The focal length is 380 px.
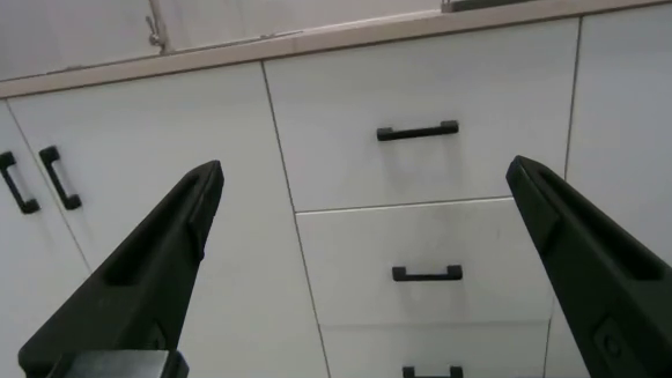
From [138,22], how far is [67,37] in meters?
0.243

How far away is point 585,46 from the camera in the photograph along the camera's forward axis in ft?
1.428

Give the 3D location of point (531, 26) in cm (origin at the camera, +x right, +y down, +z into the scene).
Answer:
(22.5, -18.8, 43.4)

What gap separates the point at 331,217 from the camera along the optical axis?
56.3 cm

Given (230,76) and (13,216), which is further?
(13,216)

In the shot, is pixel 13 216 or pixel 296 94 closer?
pixel 296 94

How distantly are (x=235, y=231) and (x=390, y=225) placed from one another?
0.791 ft

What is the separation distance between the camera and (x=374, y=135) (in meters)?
0.509

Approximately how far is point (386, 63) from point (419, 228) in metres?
0.235

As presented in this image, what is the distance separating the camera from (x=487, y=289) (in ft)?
1.893

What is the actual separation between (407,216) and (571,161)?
22.6cm

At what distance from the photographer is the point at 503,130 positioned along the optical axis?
19.07 inches

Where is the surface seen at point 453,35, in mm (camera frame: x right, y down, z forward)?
(140, -181, 448)

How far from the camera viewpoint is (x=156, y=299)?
8.1 cm

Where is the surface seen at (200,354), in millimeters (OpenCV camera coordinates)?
(-255, 313, 714)

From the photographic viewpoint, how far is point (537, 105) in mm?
468

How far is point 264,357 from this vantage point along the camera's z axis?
27.28 inches

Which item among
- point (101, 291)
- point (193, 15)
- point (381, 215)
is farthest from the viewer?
point (193, 15)

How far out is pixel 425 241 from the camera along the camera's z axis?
557 mm

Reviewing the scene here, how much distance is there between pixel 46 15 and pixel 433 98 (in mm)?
1260

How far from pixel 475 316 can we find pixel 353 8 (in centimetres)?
82.1

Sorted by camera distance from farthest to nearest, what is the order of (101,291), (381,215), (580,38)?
(381,215) > (580,38) > (101,291)

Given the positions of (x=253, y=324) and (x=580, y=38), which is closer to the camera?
(x=580, y=38)
